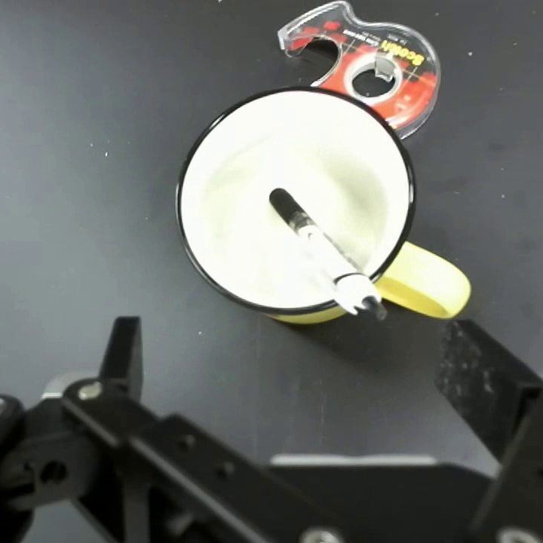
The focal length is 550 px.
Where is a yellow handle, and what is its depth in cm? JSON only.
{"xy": [423, 283], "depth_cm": 21.5}
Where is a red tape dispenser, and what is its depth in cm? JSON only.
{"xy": [386, 51], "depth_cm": 29.6}
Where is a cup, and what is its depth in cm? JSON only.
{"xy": [299, 140], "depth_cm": 23.3}
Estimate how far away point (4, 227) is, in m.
0.361
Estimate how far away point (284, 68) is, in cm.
32.8
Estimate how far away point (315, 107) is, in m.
0.227
